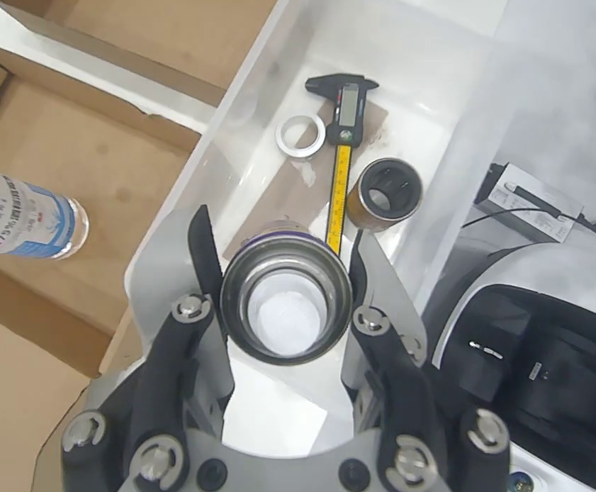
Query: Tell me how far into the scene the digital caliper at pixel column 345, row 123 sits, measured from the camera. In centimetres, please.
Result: It's roughly 32.7 centimetres from the lens.
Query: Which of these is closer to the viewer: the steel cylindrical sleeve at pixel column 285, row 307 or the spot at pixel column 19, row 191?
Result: I'd say the steel cylindrical sleeve at pixel column 285, row 307.
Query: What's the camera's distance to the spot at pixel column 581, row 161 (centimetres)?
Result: I'd say 103.9 centimetres.
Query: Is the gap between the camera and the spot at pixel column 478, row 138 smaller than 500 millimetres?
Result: yes
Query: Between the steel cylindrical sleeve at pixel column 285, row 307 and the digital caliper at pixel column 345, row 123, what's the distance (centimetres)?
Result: Looks like 26.1 centimetres.
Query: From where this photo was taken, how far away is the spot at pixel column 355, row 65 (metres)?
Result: The spot at pixel column 355, row 65 sits about 0.346 metres away.
